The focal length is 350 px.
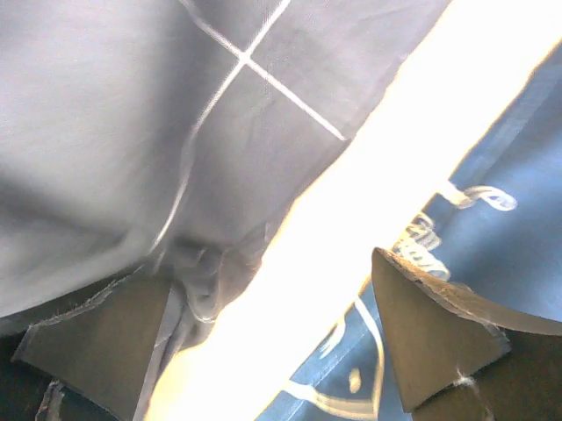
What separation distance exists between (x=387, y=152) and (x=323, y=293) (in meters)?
0.117

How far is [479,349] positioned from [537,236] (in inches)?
6.89

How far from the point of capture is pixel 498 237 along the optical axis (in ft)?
0.710

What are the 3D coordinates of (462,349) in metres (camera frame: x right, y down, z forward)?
(0.039, 0.030, 0.074)

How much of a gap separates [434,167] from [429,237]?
5.0 cm

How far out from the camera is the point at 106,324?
9.4cm

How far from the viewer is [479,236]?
0.737 feet

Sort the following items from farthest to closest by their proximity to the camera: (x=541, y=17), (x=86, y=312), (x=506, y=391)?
(x=541, y=17)
(x=86, y=312)
(x=506, y=391)

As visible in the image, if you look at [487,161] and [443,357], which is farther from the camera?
[487,161]

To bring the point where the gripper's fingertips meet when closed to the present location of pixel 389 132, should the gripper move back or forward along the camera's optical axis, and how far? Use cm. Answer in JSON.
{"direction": "forward", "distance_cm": 9.5}

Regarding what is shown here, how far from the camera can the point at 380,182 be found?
252 mm

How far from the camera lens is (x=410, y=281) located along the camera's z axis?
10.4 cm

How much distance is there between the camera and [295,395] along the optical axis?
27.9 cm

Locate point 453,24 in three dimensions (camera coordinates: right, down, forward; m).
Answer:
(0.114, -0.125, 0.229)

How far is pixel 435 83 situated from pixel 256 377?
26.5 cm

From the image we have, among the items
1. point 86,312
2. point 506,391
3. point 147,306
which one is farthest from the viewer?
point 147,306

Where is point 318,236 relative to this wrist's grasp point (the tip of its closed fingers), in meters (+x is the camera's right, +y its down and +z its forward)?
(0.032, -0.002, 0.113)

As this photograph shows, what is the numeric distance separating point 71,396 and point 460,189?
0.243 meters

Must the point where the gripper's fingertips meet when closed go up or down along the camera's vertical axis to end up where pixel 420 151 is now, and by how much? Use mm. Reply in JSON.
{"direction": "up", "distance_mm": 63}

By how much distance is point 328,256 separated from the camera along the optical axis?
0.265 m

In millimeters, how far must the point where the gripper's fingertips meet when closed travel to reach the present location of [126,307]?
62

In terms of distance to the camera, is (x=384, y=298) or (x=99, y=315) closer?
(x=99, y=315)

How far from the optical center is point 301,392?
0.277 m

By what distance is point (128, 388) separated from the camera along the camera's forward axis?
4.22 inches

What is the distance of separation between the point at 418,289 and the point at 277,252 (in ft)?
0.565

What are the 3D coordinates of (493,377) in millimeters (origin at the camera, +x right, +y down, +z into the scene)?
(39, 31, 64)
